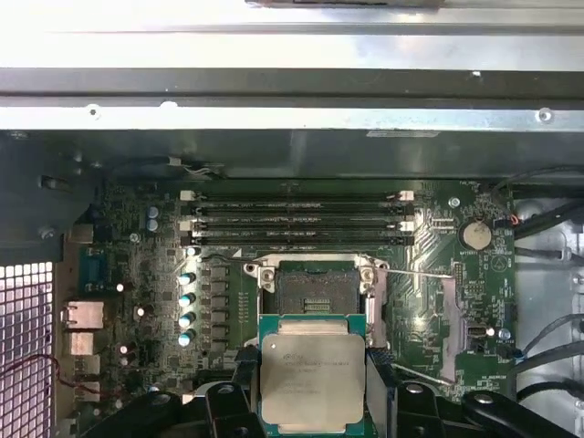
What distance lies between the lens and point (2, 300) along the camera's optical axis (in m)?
0.180

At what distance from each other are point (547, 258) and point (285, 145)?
0.758ft

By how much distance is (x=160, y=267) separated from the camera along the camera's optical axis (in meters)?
0.257

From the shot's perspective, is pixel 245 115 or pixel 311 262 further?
pixel 311 262

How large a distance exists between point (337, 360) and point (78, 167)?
0.549 ft

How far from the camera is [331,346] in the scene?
0.470 feet

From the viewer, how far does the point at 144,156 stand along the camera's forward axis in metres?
0.201

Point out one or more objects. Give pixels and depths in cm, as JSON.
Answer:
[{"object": "cpu", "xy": [311, 380], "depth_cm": 14.4}, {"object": "socket", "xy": [317, 286], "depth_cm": 25.5}]

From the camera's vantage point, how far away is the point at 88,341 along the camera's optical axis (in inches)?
8.90

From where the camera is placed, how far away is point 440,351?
257mm

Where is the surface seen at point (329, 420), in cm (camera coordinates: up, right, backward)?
(-8.0, 1.6, -14.7)

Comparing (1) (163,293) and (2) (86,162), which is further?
(1) (163,293)

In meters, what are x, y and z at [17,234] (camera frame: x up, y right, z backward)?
(-0.005, -0.131, -0.170)

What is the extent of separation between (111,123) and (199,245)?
0.150 metres

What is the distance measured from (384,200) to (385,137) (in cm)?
10.3

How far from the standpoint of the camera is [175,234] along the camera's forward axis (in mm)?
258

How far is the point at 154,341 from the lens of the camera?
25.4cm

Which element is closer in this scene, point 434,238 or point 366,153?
point 366,153
